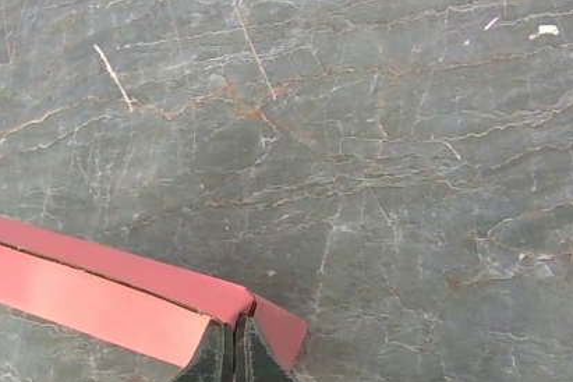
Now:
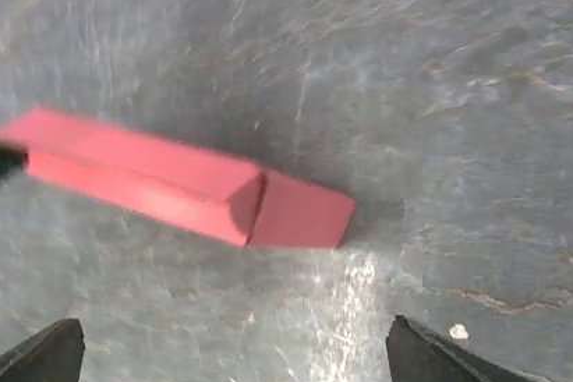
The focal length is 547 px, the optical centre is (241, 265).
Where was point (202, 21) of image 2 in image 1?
[221, 161]
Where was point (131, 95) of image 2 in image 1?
[129, 225]
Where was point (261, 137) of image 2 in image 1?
[276, 286]
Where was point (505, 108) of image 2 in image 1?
[561, 285]
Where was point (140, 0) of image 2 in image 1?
[155, 134]
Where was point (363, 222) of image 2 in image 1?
out of view
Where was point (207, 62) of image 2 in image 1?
[221, 201]
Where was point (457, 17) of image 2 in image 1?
[503, 189]
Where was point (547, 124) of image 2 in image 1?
out of view
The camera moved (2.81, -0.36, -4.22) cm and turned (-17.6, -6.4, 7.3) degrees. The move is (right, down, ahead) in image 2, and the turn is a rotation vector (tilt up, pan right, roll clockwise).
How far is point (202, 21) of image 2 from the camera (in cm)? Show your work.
Same point in image 1: (221, 161)
Lens distortion: small
Without the rotation = (221, 161) rotated by (17.6, 6.4, -7.3) degrees = (258, -30)
Parallax in x = 258 - 202 = 56 px
Pixels from centre = 258 - 241 = 17 px
Depth = (focal length * move right - pixels from centre * move ahead) / parallax = (547 * 2.81 - 17 * (-4.22)) / 56 = (1537.07 - (-71.74)) / 56 = 1608.81 / 56 = 28.7 cm
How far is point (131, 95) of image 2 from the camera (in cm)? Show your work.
Same point in image 1: (129, 225)
Lens distortion: small
Without the rotation = (129, 225) rotated by (17.6, 6.4, -7.3) degrees = (171, 61)
Parallax in x = 171 - 131 = 40 px
Pixels from centre = 171 - 241 = -70 px
Depth = (focal length * move right - pixels from centre * move ahead) / parallax = (547 * 2.81 - (-70) * (-4.22)) / 40 = (1537.07 - 295.4) / 40 = 1241.67 / 40 = 31.0 cm
